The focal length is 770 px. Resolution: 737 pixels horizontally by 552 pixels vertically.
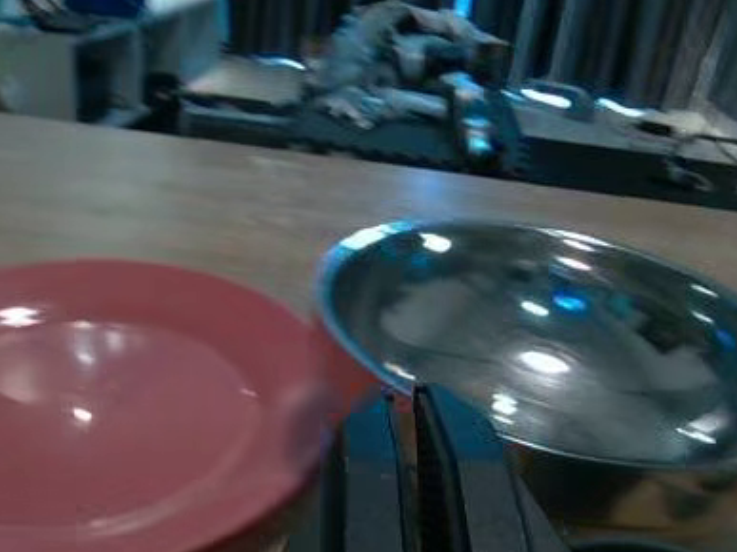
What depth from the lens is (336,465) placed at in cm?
8.6

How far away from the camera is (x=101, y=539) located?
0.228 meters

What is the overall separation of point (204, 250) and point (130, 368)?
5.52 inches

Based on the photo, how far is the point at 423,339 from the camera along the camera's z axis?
0.288m

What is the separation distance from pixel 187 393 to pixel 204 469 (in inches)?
1.85

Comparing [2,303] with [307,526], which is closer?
[307,526]

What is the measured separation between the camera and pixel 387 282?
28.9cm

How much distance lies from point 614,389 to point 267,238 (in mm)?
250

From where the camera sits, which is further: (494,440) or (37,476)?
(37,476)

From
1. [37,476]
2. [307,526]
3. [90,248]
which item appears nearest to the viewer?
[307,526]

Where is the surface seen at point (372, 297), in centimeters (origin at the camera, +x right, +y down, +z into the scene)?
(0.1, 0.8, 28.2)

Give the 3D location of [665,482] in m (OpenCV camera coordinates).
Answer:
(0.077, 0.054, 0.201)

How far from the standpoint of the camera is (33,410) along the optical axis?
0.288 metres

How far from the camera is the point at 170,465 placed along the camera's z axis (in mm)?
264

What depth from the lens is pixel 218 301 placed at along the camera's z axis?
362 millimetres

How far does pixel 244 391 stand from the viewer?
12.03 inches

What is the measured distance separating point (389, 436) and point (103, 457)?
0.672 feet

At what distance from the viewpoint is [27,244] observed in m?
0.428

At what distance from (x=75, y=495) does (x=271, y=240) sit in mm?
248

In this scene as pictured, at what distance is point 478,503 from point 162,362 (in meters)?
0.261

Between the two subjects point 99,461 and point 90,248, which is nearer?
point 99,461

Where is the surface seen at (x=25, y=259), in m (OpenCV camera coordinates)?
(-0.187, -0.009, 0.409)

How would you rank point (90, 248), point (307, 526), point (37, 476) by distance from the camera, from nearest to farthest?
point (307, 526) → point (37, 476) → point (90, 248)
